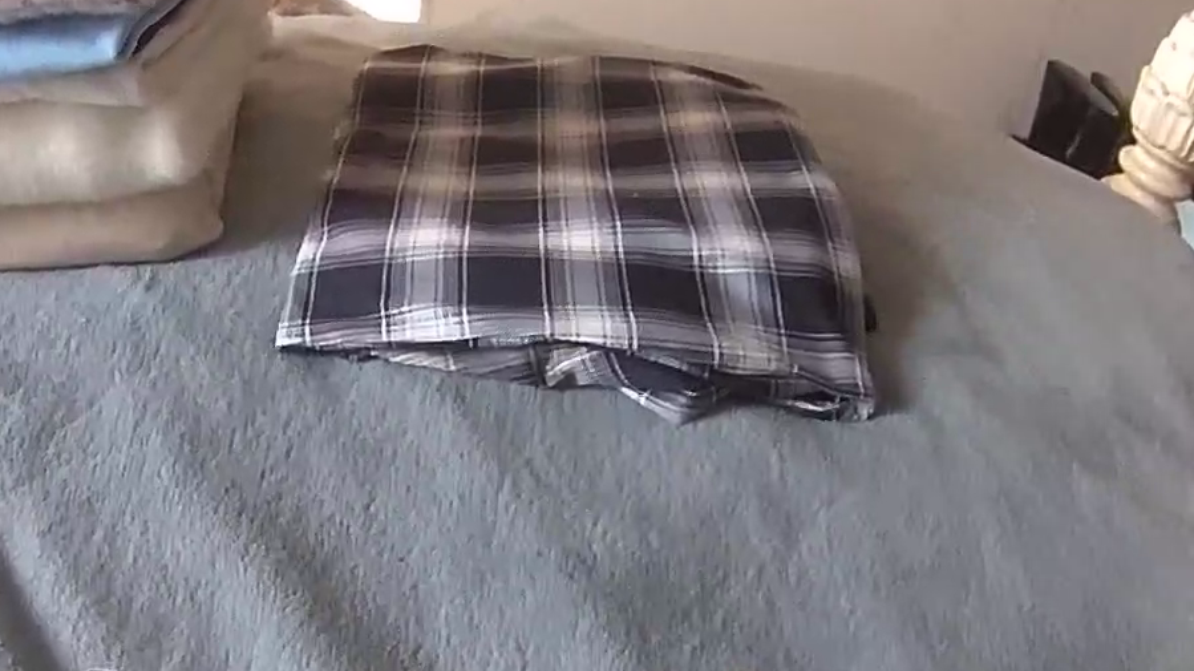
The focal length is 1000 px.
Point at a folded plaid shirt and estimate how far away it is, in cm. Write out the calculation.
Pixel: (578, 231)
Edge pixels: (328, 179), (863, 276)
Apparent span = √((863 - 328)² + (276 - 179)²) = 544 px
Physical span ≈ 24.7 cm
Depth = focal length · physical span / apparent span = 1000 · 24.7 / 544 = 45.4 cm
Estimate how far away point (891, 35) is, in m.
1.435
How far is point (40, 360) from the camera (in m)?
0.387
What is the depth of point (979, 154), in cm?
56.2
